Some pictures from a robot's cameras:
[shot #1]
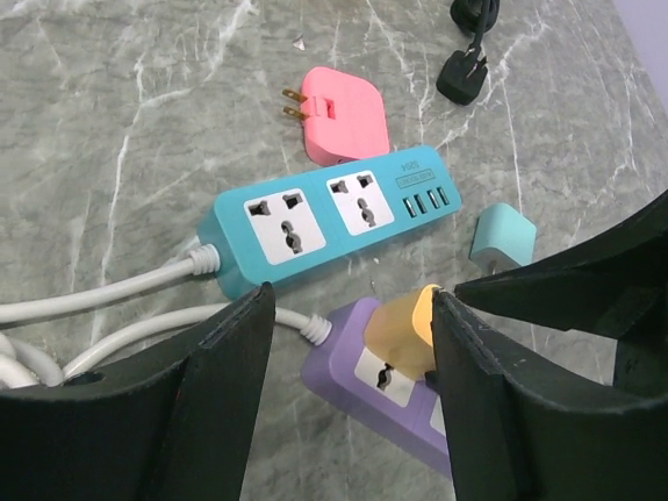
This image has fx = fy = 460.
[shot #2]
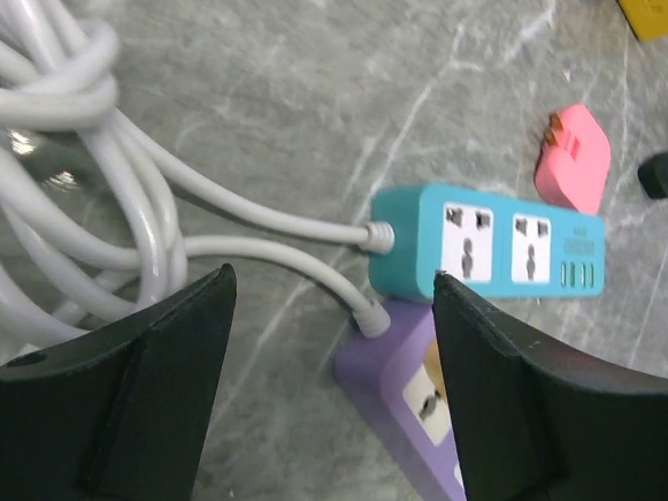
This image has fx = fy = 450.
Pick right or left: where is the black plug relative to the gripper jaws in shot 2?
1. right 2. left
1.

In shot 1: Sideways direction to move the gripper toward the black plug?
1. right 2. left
1.

